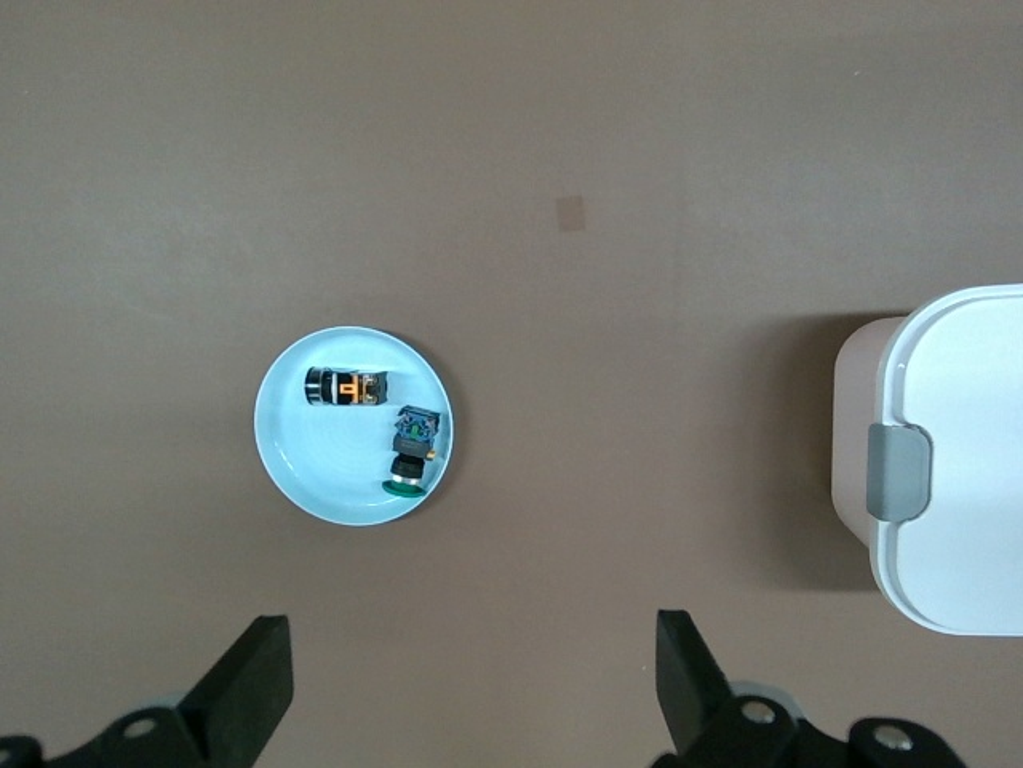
[INFO] measured depth of the light blue plate: 58 centimeters.
[INFO] the light blue plate width, estimated: 18 centimeters.
